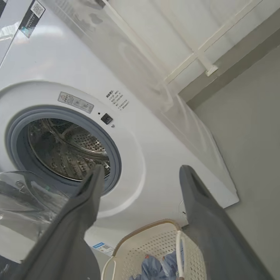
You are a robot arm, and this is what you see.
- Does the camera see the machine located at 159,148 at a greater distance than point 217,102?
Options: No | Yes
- No
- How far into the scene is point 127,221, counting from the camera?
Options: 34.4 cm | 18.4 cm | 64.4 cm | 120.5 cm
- 64.4 cm
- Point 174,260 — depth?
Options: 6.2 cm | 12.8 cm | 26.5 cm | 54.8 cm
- 54.8 cm
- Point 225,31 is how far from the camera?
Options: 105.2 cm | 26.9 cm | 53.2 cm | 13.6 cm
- 105.2 cm
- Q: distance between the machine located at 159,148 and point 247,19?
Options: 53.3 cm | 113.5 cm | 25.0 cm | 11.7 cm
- 113.5 cm
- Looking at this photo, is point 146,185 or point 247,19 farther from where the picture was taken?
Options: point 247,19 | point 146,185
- point 247,19
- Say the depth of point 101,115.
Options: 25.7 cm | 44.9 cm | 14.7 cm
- 44.9 cm
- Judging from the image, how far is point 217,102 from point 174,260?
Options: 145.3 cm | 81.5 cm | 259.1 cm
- 81.5 cm
